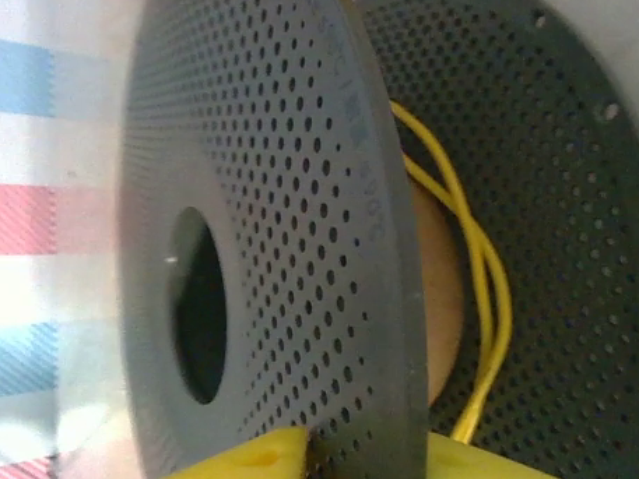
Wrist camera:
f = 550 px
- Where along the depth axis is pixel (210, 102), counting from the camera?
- Approximately 4.9 inches.
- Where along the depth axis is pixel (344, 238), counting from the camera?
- Approximately 3.2 inches.
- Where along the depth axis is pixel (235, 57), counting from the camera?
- Approximately 4.5 inches.
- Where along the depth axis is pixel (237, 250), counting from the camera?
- Approximately 4.6 inches.
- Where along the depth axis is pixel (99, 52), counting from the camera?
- Approximately 19.6 inches.
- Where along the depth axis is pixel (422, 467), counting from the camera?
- Approximately 2.8 inches.
